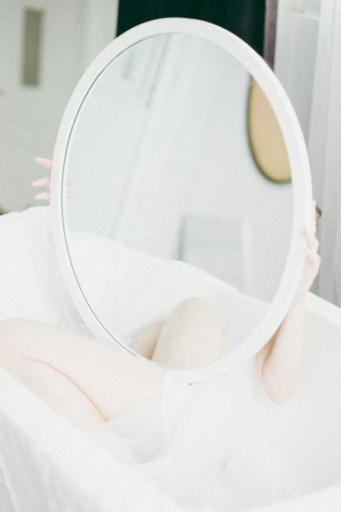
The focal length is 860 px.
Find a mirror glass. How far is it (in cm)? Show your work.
Pixel: (174, 192)
Opposite edges: (161, 35), (187, 365)
Apparent span = sqrt((187 - 161)^2 + (365 - 35)^2) = 331 px
Actual span: about 56.2 cm
Distance from the camera = focal length * actual span / apparent span = 860 * 56.2 / 331 = 146.0 cm
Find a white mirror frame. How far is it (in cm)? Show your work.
Pixel: (295, 167)
Opposite edges: (167, 20), (230, 368)
Apparent span = sqrt((230 - 167)^2 + (368 - 20)^2) = 354 px
Actual span: about 53.7 cm
Distance from the camera = focal length * actual span / apparent span = 860 * 53.7 / 354 = 130.5 cm
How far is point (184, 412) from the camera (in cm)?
137.8
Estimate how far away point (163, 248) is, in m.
1.495
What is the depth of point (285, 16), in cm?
186.6
